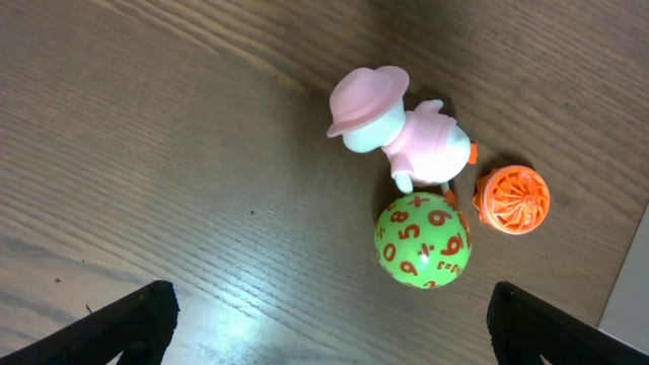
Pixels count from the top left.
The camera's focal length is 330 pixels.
In reality, the orange toy at [512, 196] is 52 mm wide.
The depth of the pink toy at [429, 148] is 222 mm.
The camera sees the orange toy at [512, 196] at a depth of 245 mm.
